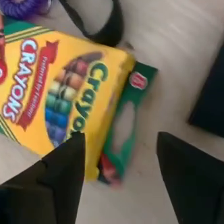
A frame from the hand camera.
how much do i slide the jaws over and up or down so they're lined up on the crayon box near (58, 95)
A) 3 cm left and 1 cm up
B) 3 cm right and 1 cm up
A
Estimate how much forward motion is left before the fingertips draw level with the crayon box near (58, 95).
A) 1 cm
B) 3 cm
C) 5 cm
B
